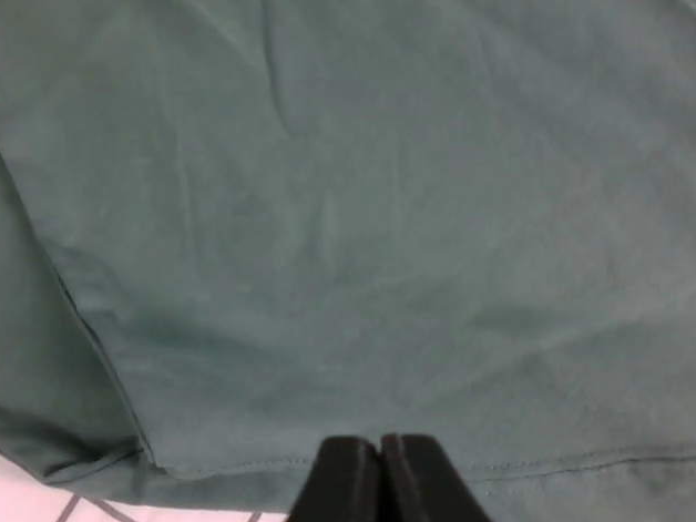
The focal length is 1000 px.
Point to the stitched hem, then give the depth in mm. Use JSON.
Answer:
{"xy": [612, 466], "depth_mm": 284}

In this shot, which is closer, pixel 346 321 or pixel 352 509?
pixel 352 509

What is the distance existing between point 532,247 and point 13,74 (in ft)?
0.54

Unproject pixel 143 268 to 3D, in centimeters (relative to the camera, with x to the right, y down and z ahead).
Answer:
(-6.0, 0.2, 29.7)

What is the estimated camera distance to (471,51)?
0.30 m

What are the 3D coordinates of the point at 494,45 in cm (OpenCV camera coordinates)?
(4.4, -6.5, 30.2)

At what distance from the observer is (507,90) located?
0.30m

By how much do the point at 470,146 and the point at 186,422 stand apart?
11.5cm

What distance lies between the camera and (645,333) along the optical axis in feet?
0.95

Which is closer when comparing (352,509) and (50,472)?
(352,509)

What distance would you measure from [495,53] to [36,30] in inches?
5.55

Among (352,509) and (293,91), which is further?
(293,91)

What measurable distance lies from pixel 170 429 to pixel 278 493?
0.132 ft

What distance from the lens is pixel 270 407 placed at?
0.929 ft

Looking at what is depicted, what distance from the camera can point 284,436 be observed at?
10.99 inches

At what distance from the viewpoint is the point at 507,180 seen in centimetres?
29.7

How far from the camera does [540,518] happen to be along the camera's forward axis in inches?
11.17

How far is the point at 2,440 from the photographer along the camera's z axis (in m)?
0.29
